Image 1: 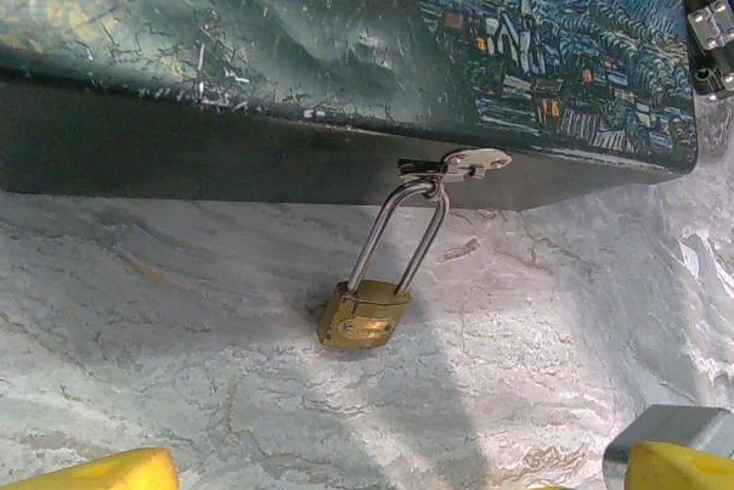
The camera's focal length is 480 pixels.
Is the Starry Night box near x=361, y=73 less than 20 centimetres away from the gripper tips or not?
yes
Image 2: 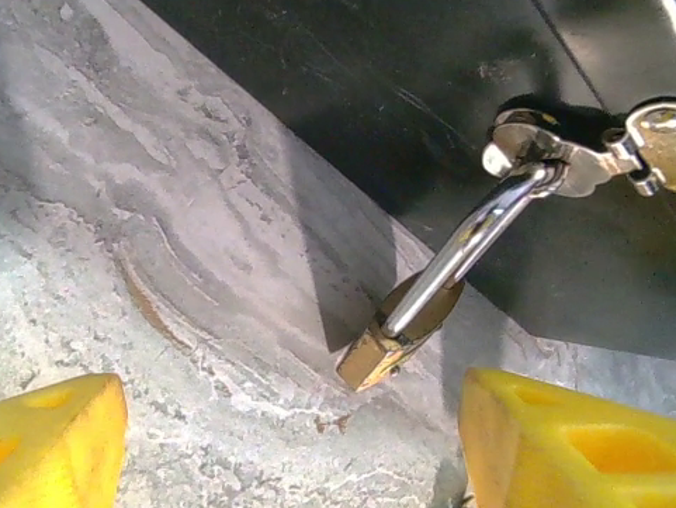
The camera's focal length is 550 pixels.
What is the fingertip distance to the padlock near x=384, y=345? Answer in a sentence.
It measures 3.6 centimetres.
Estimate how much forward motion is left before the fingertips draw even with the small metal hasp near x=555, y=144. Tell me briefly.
About 1.4 centimetres along the axis.
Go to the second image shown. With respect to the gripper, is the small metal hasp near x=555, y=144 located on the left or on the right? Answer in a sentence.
The answer is right.
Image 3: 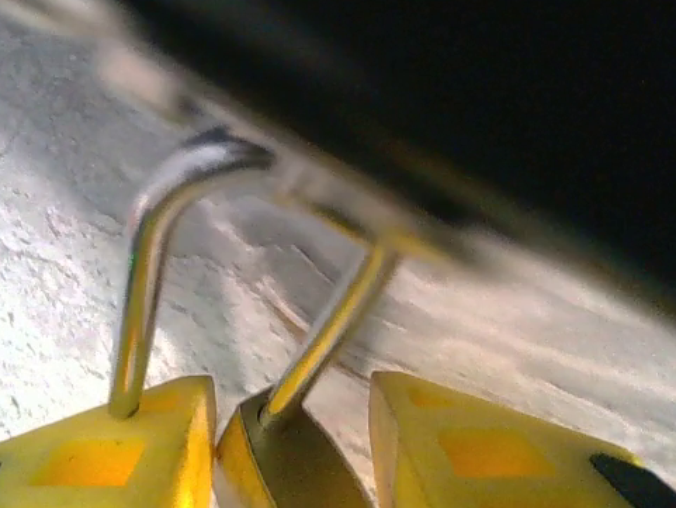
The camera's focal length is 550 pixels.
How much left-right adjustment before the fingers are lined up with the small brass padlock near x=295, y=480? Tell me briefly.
Just about 0.1 centimetres to the right.
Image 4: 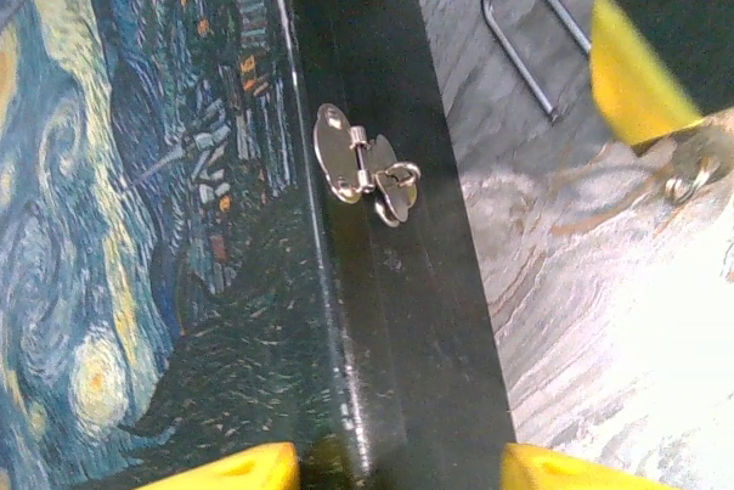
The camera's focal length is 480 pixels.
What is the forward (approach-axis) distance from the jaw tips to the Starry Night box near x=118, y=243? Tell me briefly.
About 5.3 centimetres along the axis.
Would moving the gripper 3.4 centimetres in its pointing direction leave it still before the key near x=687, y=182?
yes
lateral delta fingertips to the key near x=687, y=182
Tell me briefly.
8.1 centimetres to the right, approximately.
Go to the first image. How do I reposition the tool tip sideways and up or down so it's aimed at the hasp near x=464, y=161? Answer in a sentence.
Move the gripper 1.8 centimetres to the right and 4.8 centimetres up.
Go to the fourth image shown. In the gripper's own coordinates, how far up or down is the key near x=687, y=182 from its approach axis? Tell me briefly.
Looks like 4.2 centimetres up.
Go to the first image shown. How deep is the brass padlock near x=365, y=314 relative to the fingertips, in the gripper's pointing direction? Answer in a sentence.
That'd be 8.6 centimetres.
